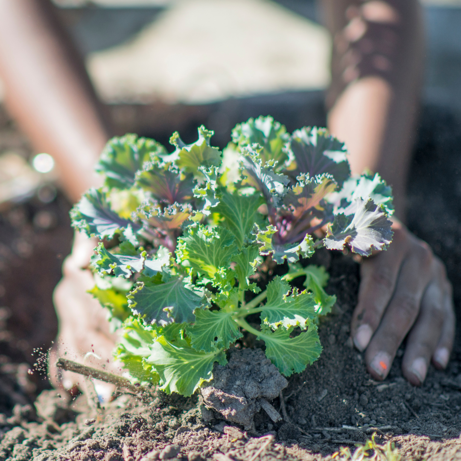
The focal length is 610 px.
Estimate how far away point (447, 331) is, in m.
0.470
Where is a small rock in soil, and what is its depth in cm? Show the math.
Pixel: (243, 386)
Opposite edges: (215, 410), (270, 361)
Apparent size = √((270 - 215)² + (410 - 361)²) = 74 px
Actual size ≈ 4.5 cm
Distance = focal length × actual size / apparent size = 610 × 4.5 / 74 = 37.1 cm
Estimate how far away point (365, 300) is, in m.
0.443
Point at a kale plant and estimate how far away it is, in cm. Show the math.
Pixel: (223, 243)
Opposite edges: (101, 301), (377, 176)
Apparent size = √((377 - 101)² + (301 - 176)²) = 303 px
Actual size ≈ 19.3 cm
Distance = focal length × actual size / apparent size = 610 × 19.3 / 303 = 38.9 cm
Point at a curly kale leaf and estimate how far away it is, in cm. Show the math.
Pixel: (182, 365)
Opposite edges: (146, 360), (224, 364)
Apparent size = √((224 - 146)² + (364 - 360)²) = 78 px
Actual size ≈ 4.7 cm
Distance = focal length × actual size / apparent size = 610 × 4.7 / 78 = 36.8 cm
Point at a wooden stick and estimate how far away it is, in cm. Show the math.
Pixel: (97, 374)
Opposite edges: (57, 361), (143, 389)
Apparent size = √((143 - 57)² + (389 - 361)²) = 90 px
Actual size ≈ 5.8 cm
Distance = focal length × actual size / apparent size = 610 × 5.8 / 90 = 39.3 cm
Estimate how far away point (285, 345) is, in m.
0.380
